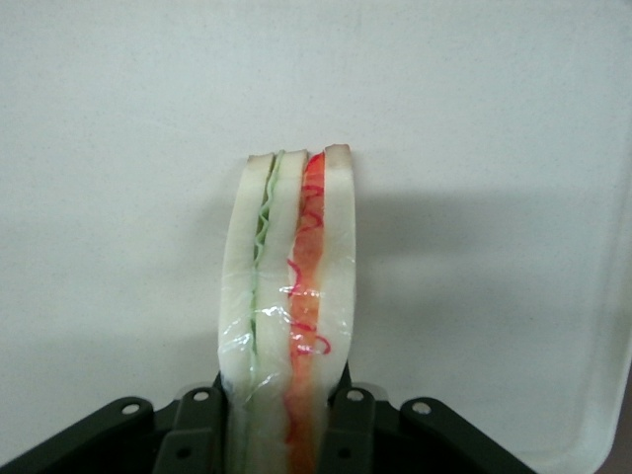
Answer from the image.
### How far is the sandwich at 288,307 from me, looking through this camera?
12 centimeters

### So how far away from us is the spot at pixel 591,59 in this picture?
17 centimeters

### How far does the spot at pixel 560,26 lie from the point of view of this shot?
17 centimeters

### How far from the sandwich at 288,307 is the spot at pixel 232,116?
10 centimeters

### How far does the spot at pixel 85,128 lie from the point of view of this shot?
17 centimeters

### What's the distance from my viewpoint to the spot at pixel 554,213?
19 centimeters

